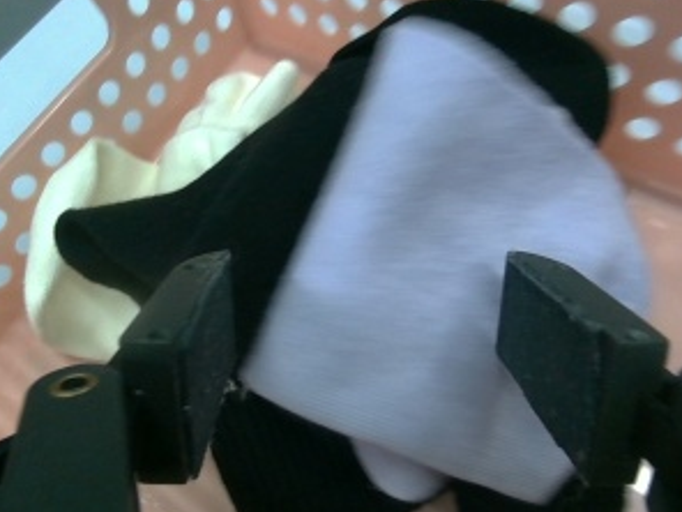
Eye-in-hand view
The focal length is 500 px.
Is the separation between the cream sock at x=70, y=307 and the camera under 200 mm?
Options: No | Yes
Yes
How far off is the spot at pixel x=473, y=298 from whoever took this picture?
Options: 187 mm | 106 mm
106 mm
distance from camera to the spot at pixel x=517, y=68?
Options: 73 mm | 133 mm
133 mm
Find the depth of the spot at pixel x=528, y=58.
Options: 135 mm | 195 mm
135 mm
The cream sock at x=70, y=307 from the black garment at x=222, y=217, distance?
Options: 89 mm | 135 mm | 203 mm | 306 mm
89 mm
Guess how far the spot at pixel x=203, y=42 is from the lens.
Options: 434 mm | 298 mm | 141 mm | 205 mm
205 mm
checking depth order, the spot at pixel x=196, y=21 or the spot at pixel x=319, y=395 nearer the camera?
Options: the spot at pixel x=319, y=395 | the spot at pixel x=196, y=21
the spot at pixel x=319, y=395
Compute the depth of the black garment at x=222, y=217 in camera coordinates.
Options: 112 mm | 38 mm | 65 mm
112 mm
